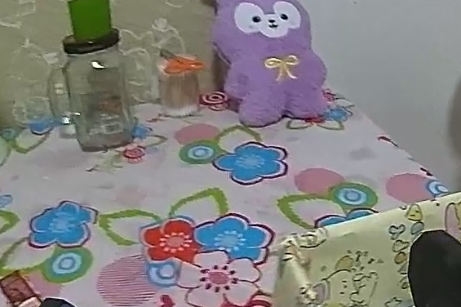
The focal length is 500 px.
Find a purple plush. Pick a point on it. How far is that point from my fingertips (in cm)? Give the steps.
Where the fingertips would meet: at (286, 291), depth ≈ 13.1 cm
Purple plush: at (262, 25), depth ≈ 63.7 cm
Forward = object depth - fingertip depth = 63.7 - 13.1 = 50.6 cm
Right of the fingertips ≈ -3.3 cm
Down from the fingertips ≈ -20.9 cm
Straight-line distance = √(forward² + right² + down²) = √(50.6² + (-3.3)² + (-20.9)²) = 54.8 cm
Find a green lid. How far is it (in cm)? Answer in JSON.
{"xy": [89, 11], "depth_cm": 52.7}
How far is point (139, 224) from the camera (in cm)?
45.7
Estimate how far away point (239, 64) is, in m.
0.636
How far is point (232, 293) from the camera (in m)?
0.380
